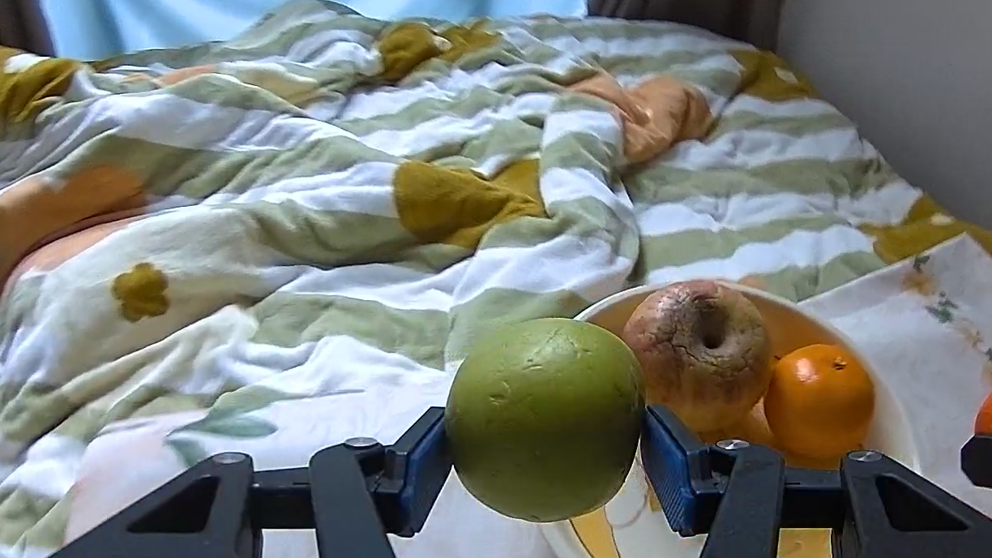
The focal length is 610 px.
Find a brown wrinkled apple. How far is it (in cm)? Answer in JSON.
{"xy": [699, 340], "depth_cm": 25.7}
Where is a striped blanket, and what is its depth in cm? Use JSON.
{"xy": [207, 238], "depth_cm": 56.5}
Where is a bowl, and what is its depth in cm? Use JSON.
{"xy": [622, 545], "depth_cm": 24.1}
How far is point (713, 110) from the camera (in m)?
0.901
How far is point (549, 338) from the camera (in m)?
0.130
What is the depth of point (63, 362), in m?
0.454
